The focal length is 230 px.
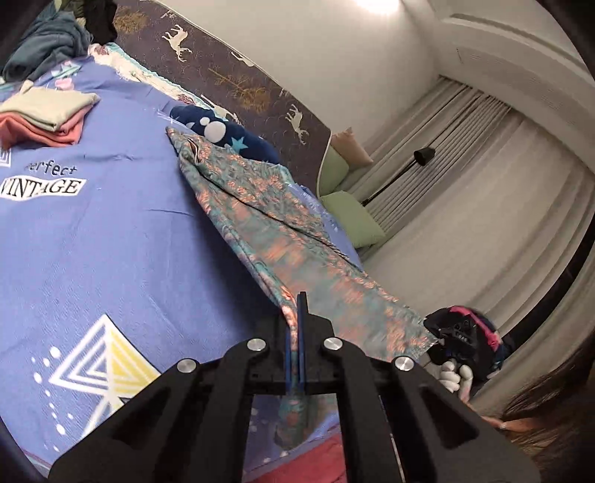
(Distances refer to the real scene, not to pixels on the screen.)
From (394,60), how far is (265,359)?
2.194 m

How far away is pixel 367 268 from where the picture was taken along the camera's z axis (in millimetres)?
1615

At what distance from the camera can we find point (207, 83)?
955 millimetres

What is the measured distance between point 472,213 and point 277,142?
136.8 centimetres

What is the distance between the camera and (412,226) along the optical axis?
147.9cm

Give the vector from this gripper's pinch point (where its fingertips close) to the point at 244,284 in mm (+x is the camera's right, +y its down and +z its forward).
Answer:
(-54, 13, 111)

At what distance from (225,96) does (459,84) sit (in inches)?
82.30

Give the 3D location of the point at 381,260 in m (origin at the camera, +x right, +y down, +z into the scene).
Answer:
(0.630, 0.146, 1.567)

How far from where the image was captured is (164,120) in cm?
41.7

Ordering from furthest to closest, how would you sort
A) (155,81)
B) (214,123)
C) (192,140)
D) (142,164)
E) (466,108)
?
(466,108) > (155,81) > (214,123) > (192,140) > (142,164)

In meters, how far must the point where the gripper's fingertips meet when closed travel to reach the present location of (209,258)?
0.133

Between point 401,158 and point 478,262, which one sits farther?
point 401,158

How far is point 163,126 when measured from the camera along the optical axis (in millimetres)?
379

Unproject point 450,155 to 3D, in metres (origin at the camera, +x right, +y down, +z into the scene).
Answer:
(1.168, -0.637, 1.332)

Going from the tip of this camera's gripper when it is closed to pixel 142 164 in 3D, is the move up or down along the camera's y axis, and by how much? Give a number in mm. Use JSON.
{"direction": "up", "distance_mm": 138}

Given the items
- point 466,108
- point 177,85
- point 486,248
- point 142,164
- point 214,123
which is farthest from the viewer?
point 466,108

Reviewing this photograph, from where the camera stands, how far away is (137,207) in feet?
0.647

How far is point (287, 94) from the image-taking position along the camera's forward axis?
4.356 ft

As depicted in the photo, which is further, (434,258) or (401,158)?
(401,158)

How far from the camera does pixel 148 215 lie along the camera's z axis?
0.663ft

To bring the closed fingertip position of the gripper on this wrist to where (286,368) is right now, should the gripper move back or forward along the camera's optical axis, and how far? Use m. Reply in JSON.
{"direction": "back", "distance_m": 0.057}

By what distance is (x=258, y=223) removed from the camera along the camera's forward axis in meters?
0.348

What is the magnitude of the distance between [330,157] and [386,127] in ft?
2.427

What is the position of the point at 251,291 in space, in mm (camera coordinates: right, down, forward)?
(-47, 56, 240)

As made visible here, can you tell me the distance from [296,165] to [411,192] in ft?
2.865

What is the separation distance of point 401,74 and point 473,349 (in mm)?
2132

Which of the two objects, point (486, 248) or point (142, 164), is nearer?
point (142, 164)
